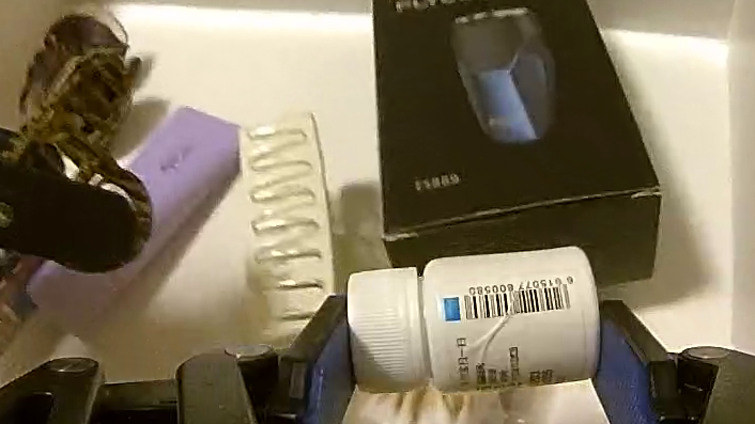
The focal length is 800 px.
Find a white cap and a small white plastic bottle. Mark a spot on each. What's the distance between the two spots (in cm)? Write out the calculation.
White cap: at (384, 310), depth ~ 13.1 cm
Small white plastic bottle: at (486, 319), depth ~ 12.9 cm
Difference in the image plane ~ 1.7 cm
Depth difference = 13.1 - 12.9 = 0.2 cm
Distance = sqrt(difference in the image plane**2 + depth difference**2) = sqrt(1.7**2 + 0.2**2) = 1.7 cm
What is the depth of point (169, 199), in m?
0.289
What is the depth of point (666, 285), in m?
0.270
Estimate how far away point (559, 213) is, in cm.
22.2
